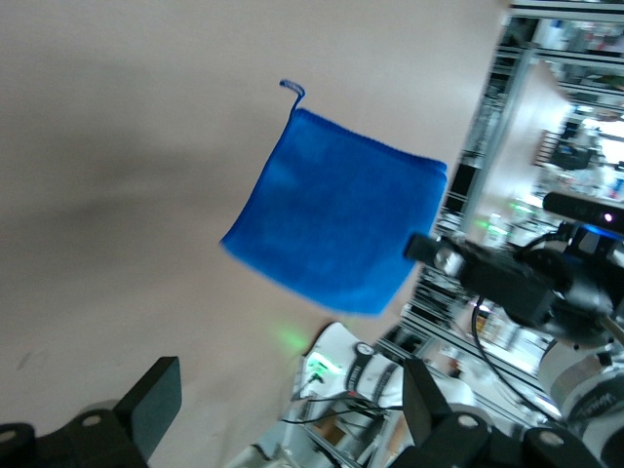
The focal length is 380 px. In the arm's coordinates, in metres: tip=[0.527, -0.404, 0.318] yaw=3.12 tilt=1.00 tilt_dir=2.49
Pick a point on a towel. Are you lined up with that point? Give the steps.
Towel: pixel (338, 202)
Spot straight below the gripper: (10, 181)
Gap right in the picture ~ 0.158 m
Gap up in the picture ~ -0.012 m
Picture right, in the arm's axes = (cos(yaw), sin(yaw)) = (cos(3.12), sin(3.12)) = (-1.000, 0.022)
Picture up, in the arm's axes = (-sin(yaw), cos(yaw)) = (-0.022, -1.000)
Move = gap right * picture right + gap up * picture up = 0.158 * (-1.000, 0.022) + (-0.012) * (-0.022, -1.000) = (-0.158, 0.015) m
Goal = tip + move = (0.527, -0.404) + (-0.158, 0.015) = (0.369, -0.389) m
Distance to move = sqrt((-0.158)**2 + 0.015**2) = 0.159 m
Lined up (within 0.02 m)? 0.159 >= 0.02, so no
